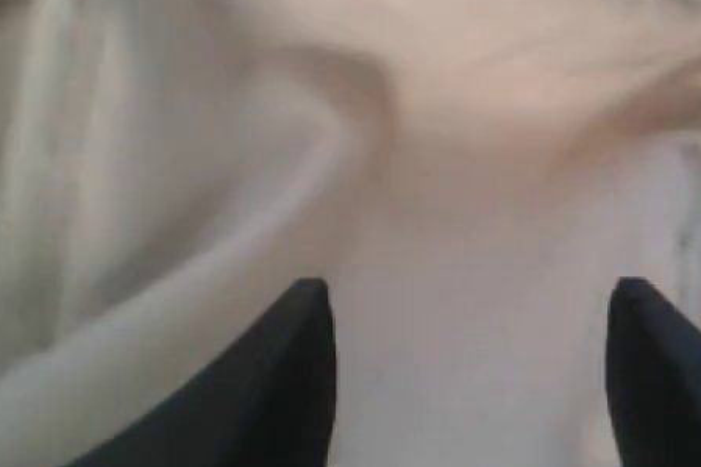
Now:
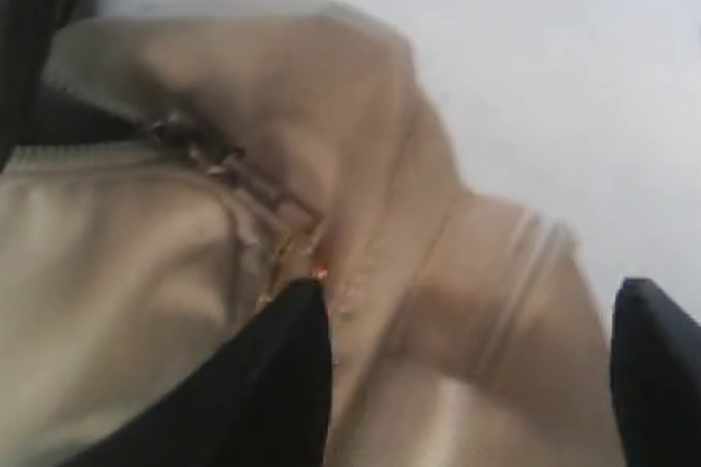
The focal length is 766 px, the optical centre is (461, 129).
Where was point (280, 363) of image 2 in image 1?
on the gripper
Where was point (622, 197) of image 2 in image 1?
out of view
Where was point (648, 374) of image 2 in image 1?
on the gripper
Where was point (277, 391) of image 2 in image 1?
on the gripper
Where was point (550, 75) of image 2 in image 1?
out of view
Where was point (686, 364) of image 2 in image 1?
on the gripper
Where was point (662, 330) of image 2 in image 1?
on the gripper
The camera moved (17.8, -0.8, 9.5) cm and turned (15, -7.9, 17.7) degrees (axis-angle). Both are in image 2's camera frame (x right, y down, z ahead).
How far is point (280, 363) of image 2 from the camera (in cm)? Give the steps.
Match in image 1: it moves with the camera, so can't triangulate
Estimated depth ≈ 9.1 cm
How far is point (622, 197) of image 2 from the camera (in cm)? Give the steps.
Match in image 1: out of view, so can't triangulate
Estimated depth ≈ 32.8 cm
